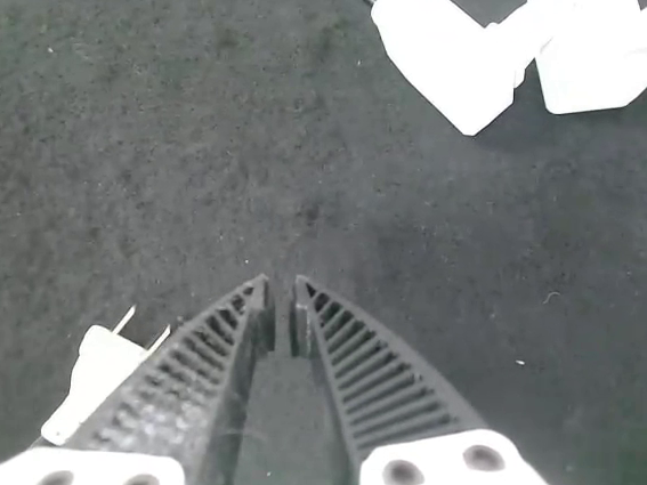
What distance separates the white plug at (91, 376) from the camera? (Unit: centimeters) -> 17.4
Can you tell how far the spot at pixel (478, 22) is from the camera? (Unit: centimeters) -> 19.4
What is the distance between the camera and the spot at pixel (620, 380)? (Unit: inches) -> 6.3
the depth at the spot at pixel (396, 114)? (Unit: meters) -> 0.188
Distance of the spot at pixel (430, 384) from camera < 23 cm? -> yes
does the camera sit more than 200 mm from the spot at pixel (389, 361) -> no
